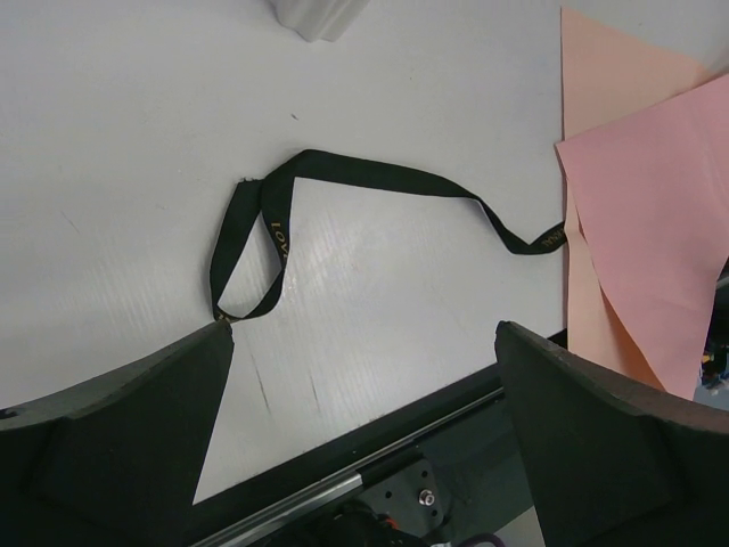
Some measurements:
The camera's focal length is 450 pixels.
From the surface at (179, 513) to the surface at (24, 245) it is 260 mm.
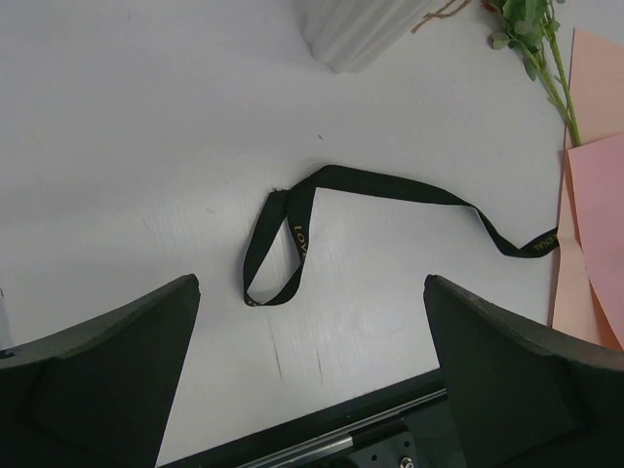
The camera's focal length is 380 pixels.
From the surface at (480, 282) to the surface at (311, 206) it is 227 mm.
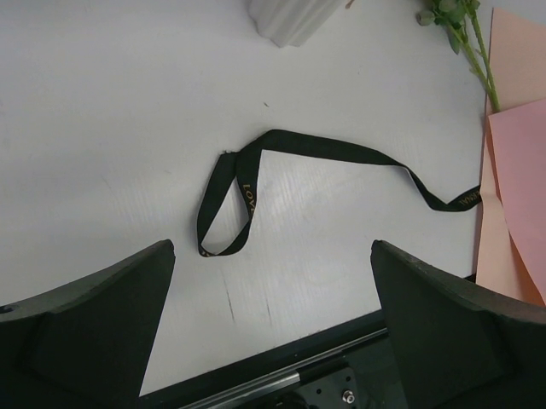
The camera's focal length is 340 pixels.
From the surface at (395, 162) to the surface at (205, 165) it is 232 mm.
